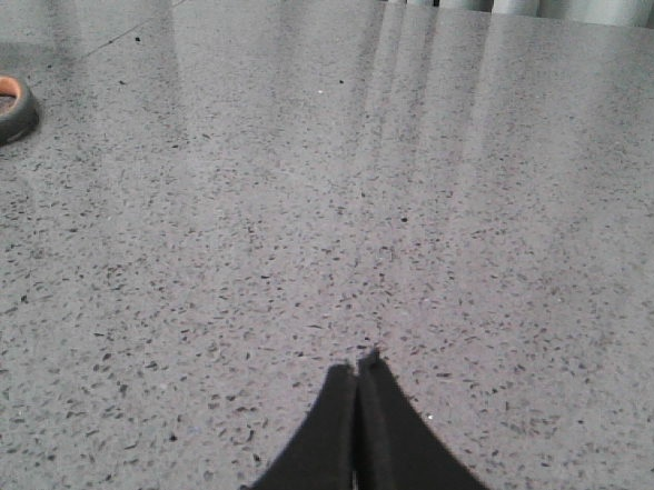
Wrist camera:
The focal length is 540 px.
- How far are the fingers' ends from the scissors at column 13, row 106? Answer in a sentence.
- Distance from the claw tips to the scissors at column 13, row 106 is estimated at 27.5 cm.
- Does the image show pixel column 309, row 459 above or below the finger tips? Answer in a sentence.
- Pixel column 309, row 459 appears below the finger tips in the image.
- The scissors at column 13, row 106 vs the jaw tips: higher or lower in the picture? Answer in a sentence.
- In the picture, the scissors at column 13, row 106 appears higher than the jaw tips.
